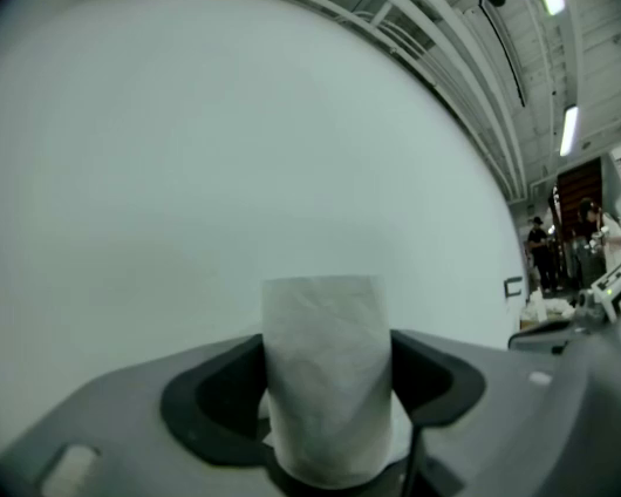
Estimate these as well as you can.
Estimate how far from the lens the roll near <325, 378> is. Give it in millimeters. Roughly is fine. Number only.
79
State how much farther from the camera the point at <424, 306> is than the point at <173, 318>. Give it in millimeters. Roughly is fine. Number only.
142
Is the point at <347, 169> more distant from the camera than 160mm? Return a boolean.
True
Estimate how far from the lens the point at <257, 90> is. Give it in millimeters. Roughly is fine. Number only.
193
